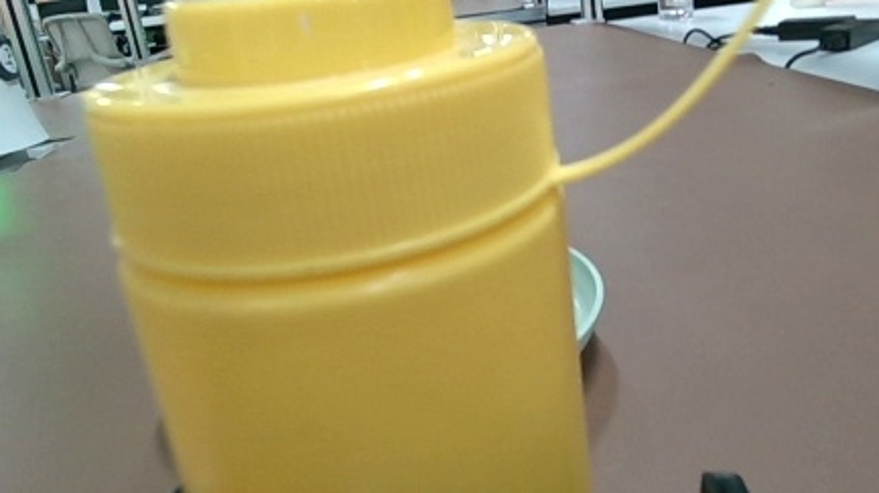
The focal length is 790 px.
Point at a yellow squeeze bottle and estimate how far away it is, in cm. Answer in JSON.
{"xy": [331, 181], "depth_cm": 8.7}
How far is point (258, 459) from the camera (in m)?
0.098
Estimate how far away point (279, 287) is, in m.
0.090
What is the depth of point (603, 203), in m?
0.548
